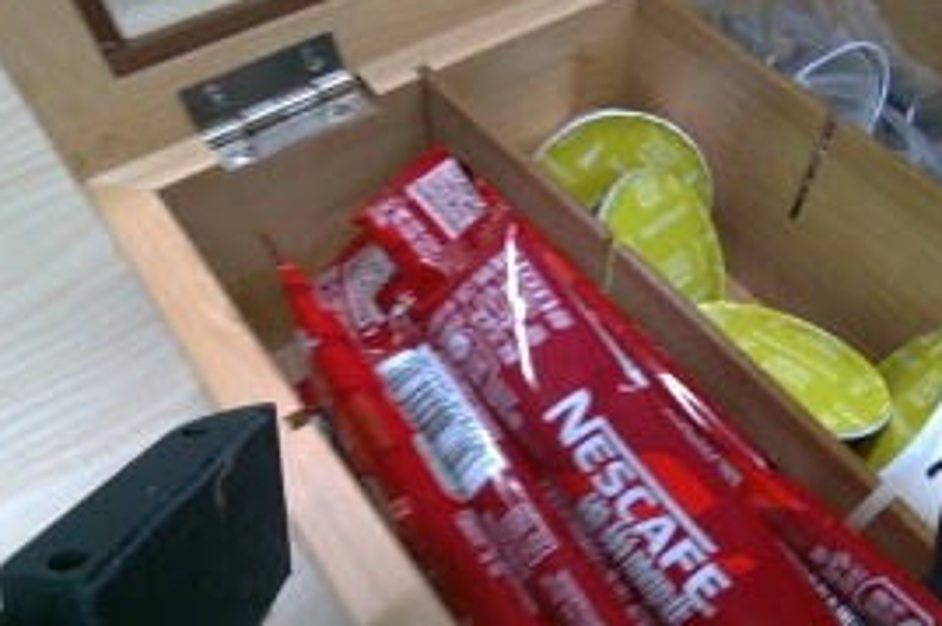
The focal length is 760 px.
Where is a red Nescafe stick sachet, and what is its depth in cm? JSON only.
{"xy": [442, 533], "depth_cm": 11.9}
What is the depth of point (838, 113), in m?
0.181
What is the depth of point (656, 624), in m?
0.116
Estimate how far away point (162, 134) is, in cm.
16.7
